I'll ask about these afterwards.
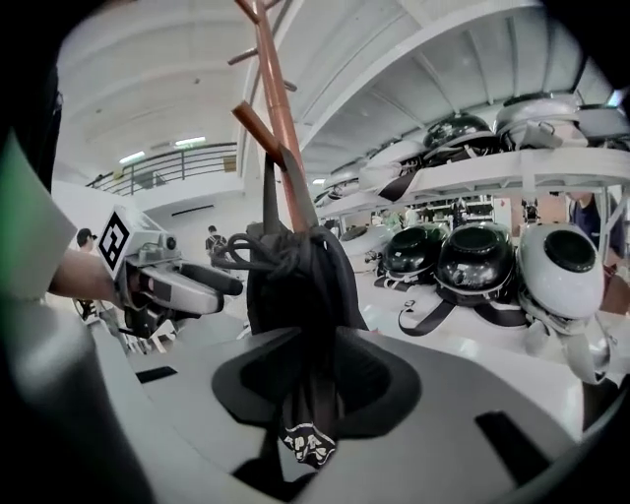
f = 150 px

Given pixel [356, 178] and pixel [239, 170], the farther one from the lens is pixel [239, 170].
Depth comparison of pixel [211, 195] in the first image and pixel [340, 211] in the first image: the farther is pixel [211, 195] in the first image.
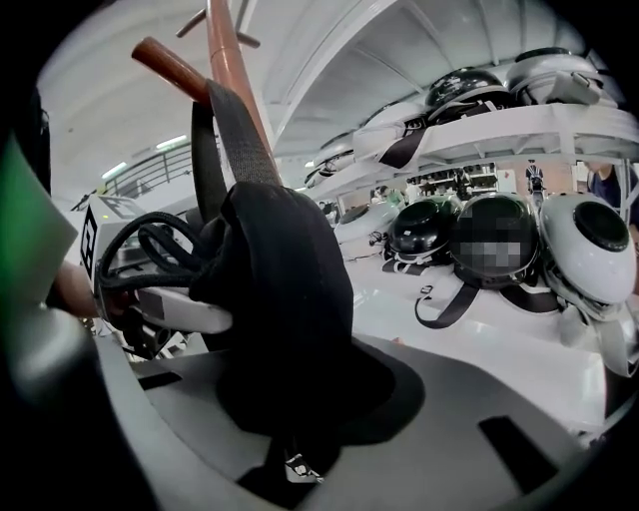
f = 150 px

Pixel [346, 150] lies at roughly 648mm from the camera.
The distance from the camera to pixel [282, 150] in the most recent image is 960mm.
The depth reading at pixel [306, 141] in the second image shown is 954mm.
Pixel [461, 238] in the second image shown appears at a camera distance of 369mm.
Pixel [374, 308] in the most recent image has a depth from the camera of 513mm.
